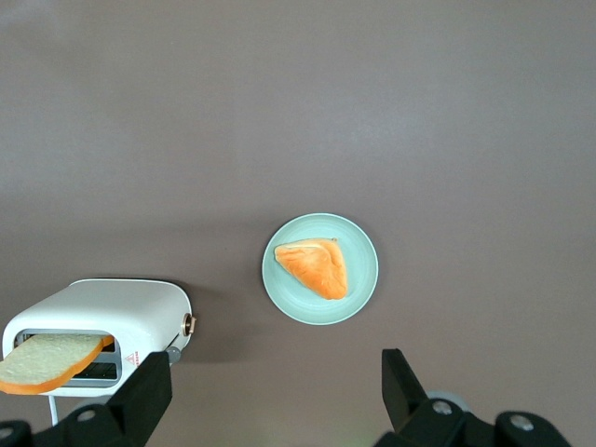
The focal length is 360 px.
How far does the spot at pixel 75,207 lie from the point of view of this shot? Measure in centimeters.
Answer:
63.4 cm.
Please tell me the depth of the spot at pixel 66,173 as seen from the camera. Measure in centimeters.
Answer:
62.5 cm.
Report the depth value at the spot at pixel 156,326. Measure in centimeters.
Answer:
52.0 cm.
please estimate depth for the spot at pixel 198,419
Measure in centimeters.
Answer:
69.6 cm.
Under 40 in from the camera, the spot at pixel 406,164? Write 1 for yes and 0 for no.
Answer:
1
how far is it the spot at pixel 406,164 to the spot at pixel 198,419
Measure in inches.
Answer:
24.5 in.
